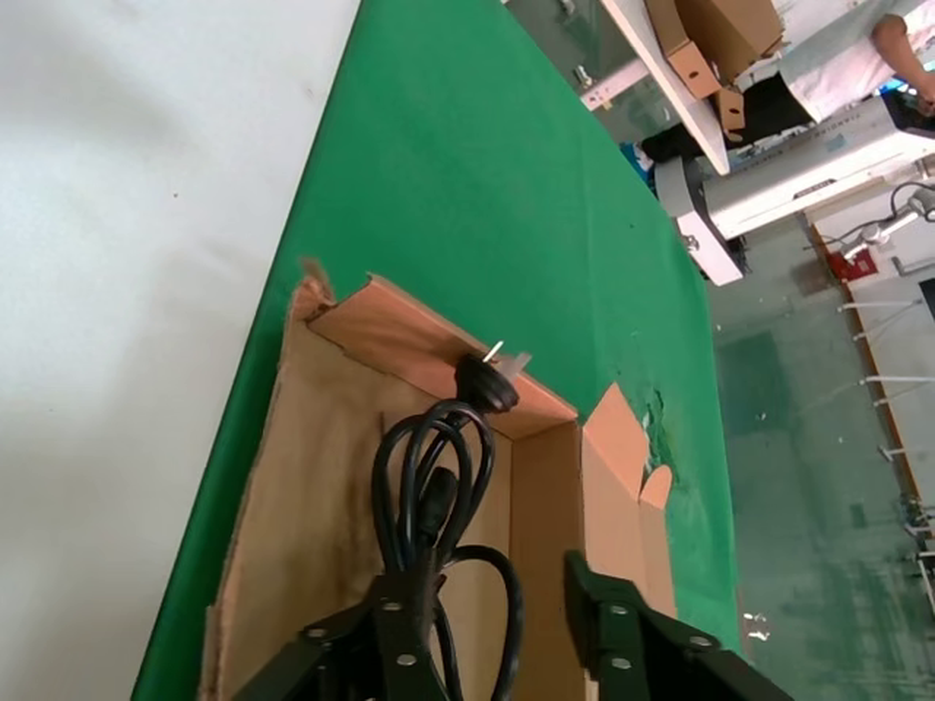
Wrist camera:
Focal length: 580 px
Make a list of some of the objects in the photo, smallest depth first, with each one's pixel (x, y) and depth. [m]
1. open cardboard box: [303, 551], 0.247 m
2. black power cable: [440, 492], 0.279 m
3. brown cardboard box: [734, 35], 1.060 m
4. brown cardboard box: [684, 56], 1.085 m
5. open cardboard box: [707, 44], 1.112 m
6. brown cardboard box: [731, 113], 1.260 m

